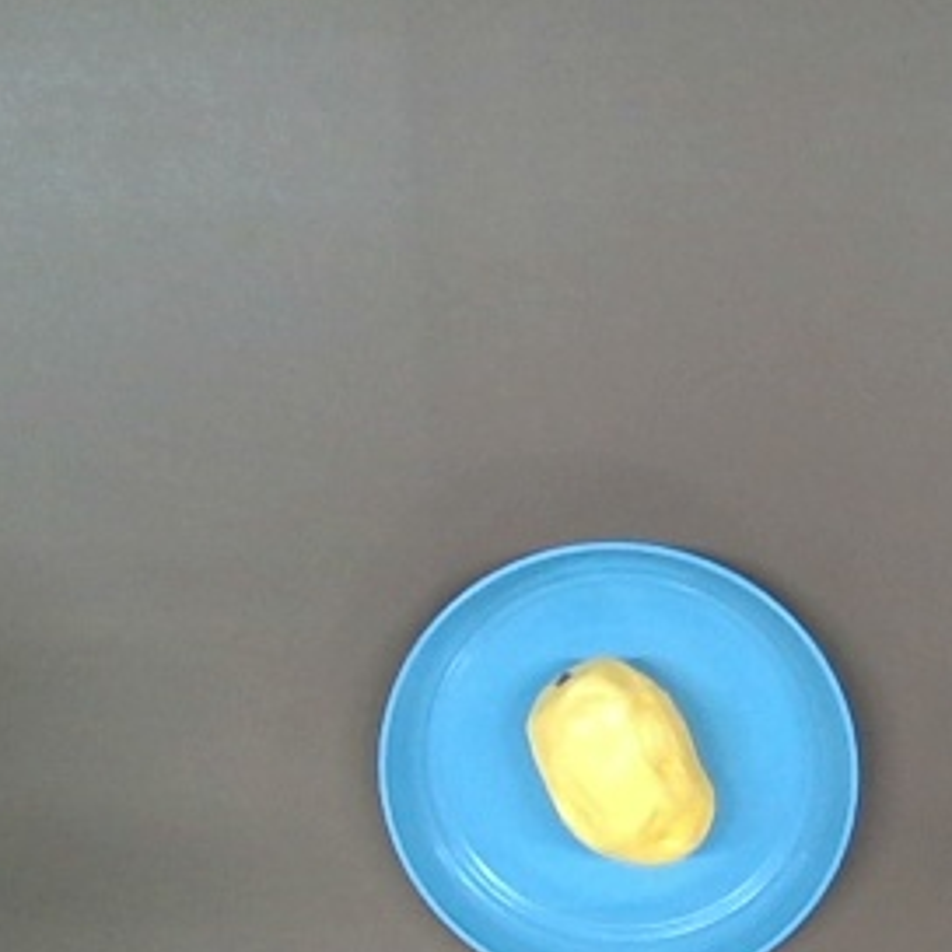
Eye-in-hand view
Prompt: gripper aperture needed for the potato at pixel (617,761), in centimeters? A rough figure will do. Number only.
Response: 6

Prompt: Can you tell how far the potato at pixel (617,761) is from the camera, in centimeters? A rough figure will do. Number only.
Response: 53

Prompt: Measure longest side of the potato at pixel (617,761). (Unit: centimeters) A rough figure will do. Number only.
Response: 9

